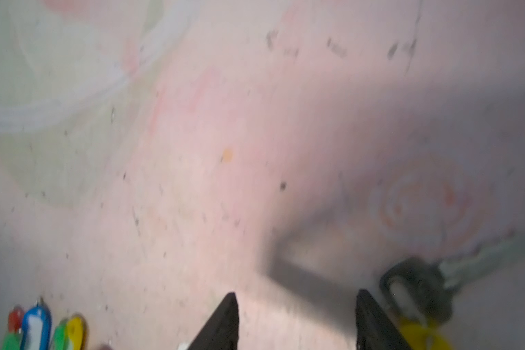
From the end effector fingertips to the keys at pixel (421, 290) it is 5.2 centimeters.
